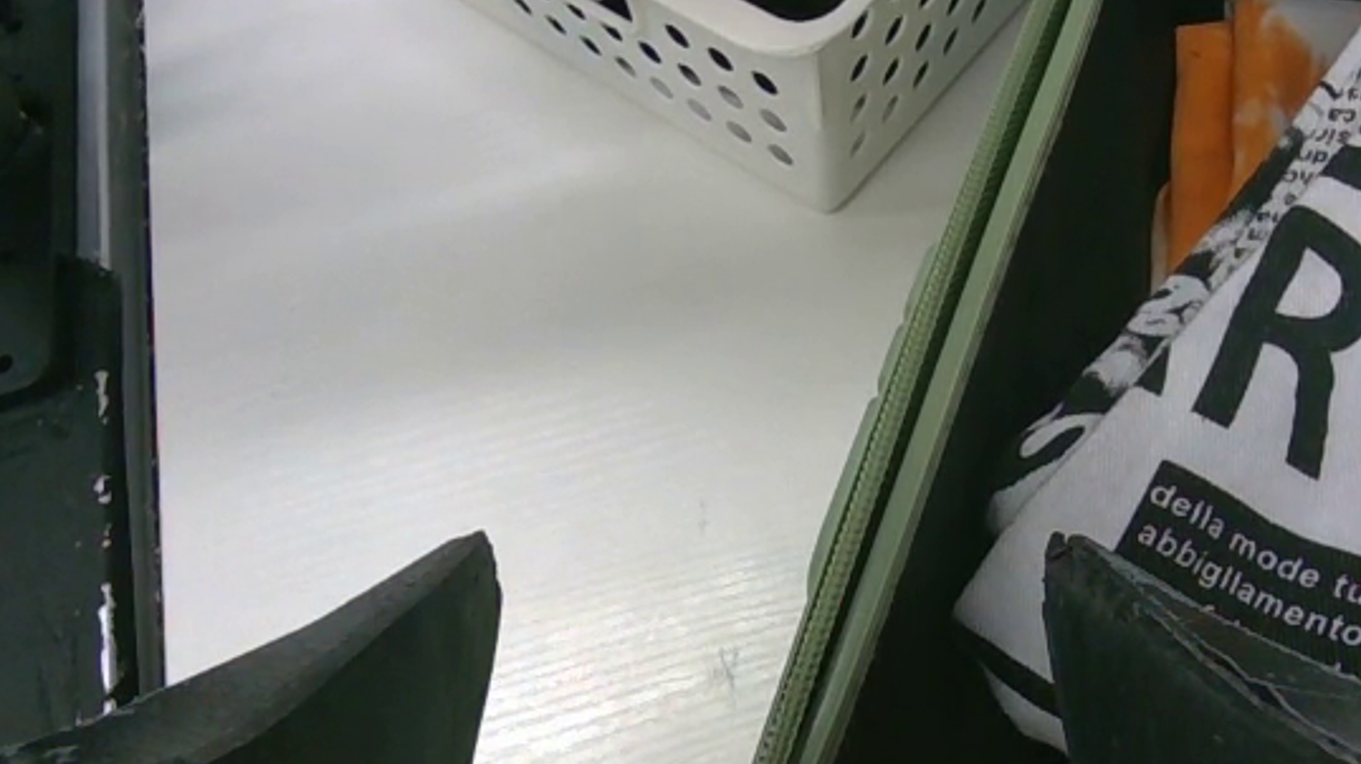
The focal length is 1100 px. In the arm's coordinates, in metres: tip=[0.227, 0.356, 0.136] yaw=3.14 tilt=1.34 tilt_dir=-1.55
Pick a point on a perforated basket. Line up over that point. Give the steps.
Perforated basket: pixel (803, 94)
Going straight down, the gripper lands at: (810, 732)
Gap right in the image: about 0.003 m
Gap up in the image: about 0.140 m
Image right, in the arm's axes = (cos(yaw), sin(yaw)) = (cos(3.14), sin(3.14)) = (-1.000, 0.002)
Image up, in the arm's axes = (-sin(yaw), cos(yaw)) = (-0.002, -1.000)
Move = gap right * image right + gap up * image up = 0.003 * (-1.000, 0.002) + 0.140 * (-0.002, -1.000) = (-0.003, -0.140) m
New position = tip + move = (0.227, 0.356) + (-0.003, -0.140) = (0.224, 0.216) m
Length of the move = sqrt((-0.003)^2 + (-0.140)^2) = 0.140 m
Lined up to begin with (within 0.02 m)? 0.140 >= 0.02, so no
